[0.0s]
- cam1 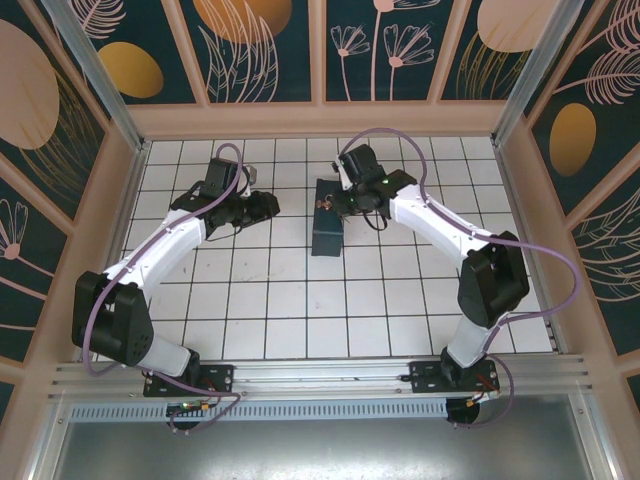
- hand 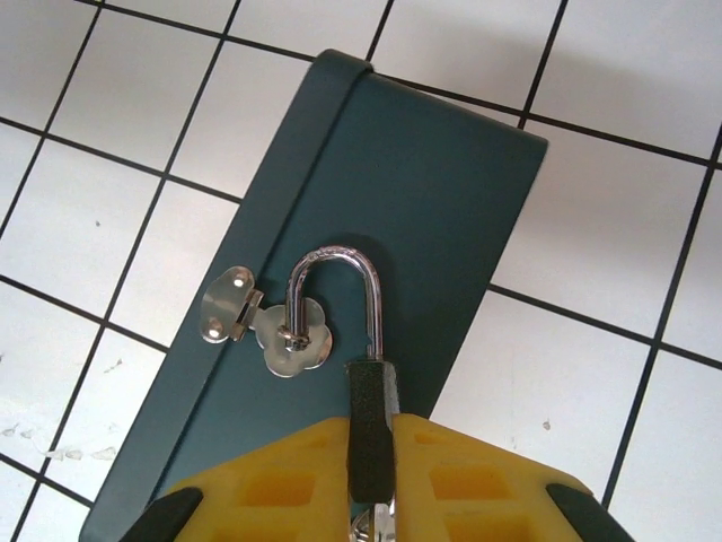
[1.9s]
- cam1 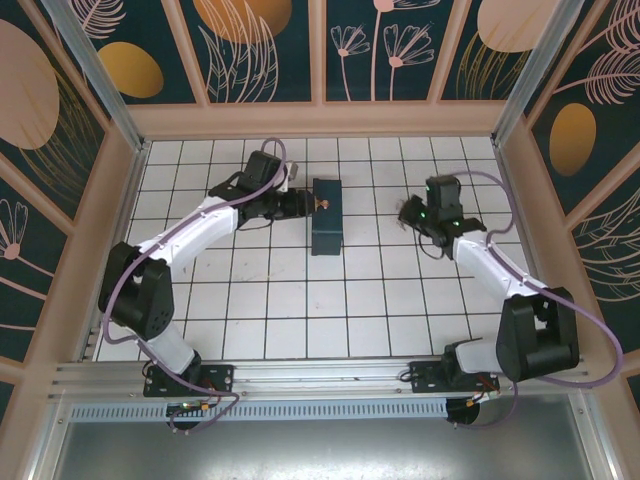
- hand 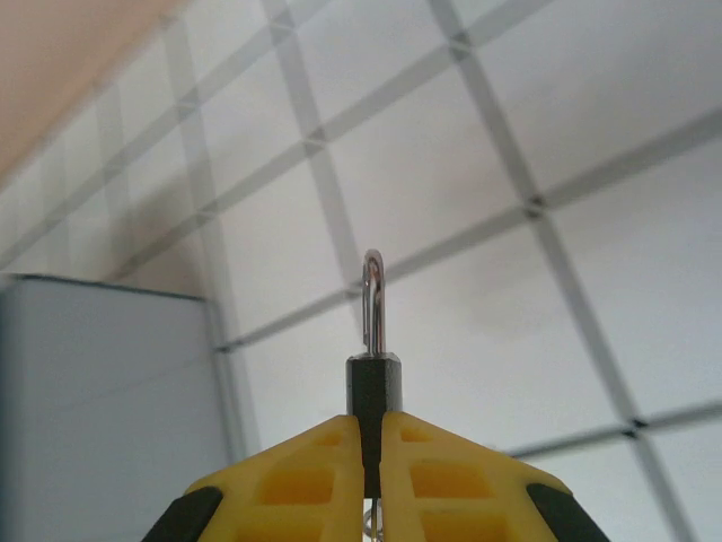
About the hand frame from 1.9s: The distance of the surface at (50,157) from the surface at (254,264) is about 0.331 meters.
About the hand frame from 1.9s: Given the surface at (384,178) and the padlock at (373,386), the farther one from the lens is the surface at (384,178).
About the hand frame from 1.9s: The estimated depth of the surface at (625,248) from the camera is 0.183 meters.
